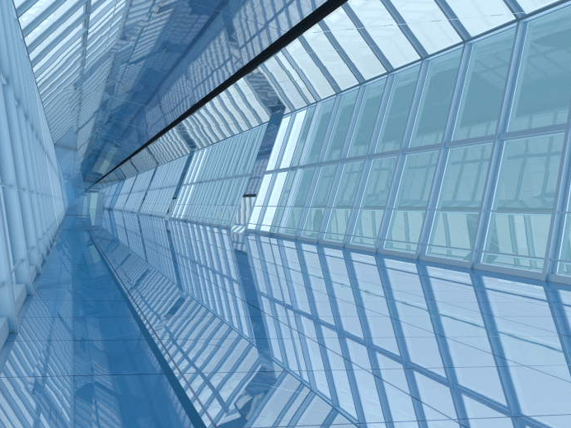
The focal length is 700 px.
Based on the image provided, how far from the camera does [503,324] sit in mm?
6243

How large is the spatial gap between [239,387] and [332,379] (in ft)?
1.74

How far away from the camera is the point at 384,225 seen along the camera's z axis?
652 inches

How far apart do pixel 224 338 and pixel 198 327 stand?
0.44m

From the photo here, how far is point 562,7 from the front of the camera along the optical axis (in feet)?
39.4

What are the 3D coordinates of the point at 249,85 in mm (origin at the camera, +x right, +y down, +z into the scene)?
(-875, -2997, 16822)

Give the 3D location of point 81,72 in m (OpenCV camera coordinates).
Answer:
(-5.59, -3.70, 18.86)

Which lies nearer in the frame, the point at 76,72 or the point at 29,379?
the point at 29,379

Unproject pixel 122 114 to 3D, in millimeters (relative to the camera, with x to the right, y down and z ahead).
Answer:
(-5896, -3449, 25410)

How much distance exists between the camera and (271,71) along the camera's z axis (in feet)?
49.0

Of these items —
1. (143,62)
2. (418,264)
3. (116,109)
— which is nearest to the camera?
(418,264)

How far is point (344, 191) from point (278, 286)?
29841mm

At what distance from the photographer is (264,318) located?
606 cm

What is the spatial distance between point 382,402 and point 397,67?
1494 centimetres

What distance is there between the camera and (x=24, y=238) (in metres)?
6.84

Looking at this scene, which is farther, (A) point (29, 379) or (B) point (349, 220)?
(B) point (349, 220)

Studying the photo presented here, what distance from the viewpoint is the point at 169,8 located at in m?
11.1

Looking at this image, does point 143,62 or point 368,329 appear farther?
point 143,62

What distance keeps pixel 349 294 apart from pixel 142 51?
8.68m

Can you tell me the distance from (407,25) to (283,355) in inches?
331

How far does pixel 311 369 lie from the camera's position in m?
4.26

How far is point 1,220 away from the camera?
16.1 feet

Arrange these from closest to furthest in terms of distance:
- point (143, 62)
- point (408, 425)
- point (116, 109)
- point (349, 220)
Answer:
point (408, 425)
point (143, 62)
point (349, 220)
point (116, 109)
